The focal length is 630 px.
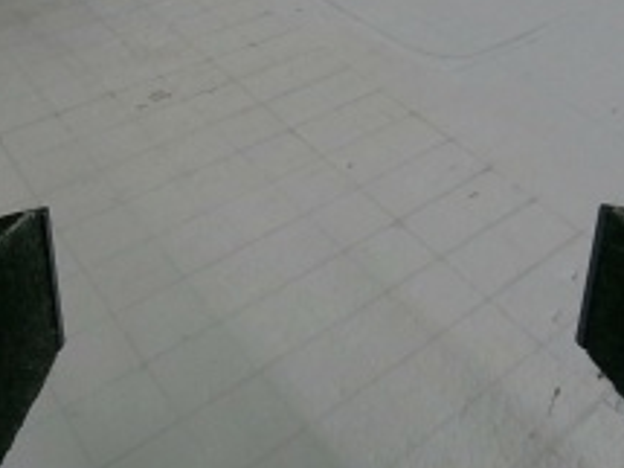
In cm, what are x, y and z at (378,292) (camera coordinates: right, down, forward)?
(2.0, 1.7, 19.4)

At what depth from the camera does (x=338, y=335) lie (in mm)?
182

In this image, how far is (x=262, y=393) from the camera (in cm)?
16.7

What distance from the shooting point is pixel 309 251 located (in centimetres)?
20.3

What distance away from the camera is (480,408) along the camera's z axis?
0.171 metres

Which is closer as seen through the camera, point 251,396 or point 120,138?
point 251,396

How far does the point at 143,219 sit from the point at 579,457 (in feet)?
0.465

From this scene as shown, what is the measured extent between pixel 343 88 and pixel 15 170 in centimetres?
13.4

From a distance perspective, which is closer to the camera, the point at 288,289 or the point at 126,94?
the point at 288,289

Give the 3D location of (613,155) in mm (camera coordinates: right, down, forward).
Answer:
(113, -30, 249)

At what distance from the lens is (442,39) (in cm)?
29.9

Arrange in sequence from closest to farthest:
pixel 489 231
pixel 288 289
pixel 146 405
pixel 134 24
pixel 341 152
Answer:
pixel 146 405 → pixel 288 289 → pixel 489 231 → pixel 341 152 → pixel 134 24

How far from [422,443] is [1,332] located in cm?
11.4

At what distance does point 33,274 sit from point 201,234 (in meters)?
0.112

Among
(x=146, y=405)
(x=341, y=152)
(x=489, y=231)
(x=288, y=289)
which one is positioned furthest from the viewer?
(x=341, y=152)

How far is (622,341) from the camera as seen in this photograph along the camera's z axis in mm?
92

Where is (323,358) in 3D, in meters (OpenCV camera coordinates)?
(0.003, 0.034, 0.176)

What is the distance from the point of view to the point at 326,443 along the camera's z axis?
0.160 metres

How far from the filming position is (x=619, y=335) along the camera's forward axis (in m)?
0.092

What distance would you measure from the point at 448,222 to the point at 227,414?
0.328 feet

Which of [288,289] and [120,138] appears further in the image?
[120,138]

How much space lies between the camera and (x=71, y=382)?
163mm

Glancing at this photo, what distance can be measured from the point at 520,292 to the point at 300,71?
13.3 cm
